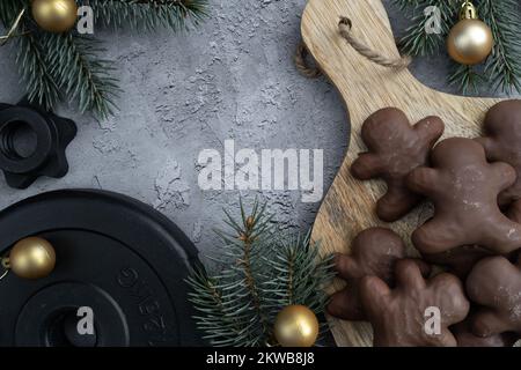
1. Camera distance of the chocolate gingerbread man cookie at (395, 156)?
About 61.6 cm.
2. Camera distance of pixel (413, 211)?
About 63.5 cm.
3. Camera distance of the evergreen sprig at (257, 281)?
About 62.8 cm.
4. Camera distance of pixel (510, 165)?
About 60.3 cm.
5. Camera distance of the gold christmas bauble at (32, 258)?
About 62.1 cm.
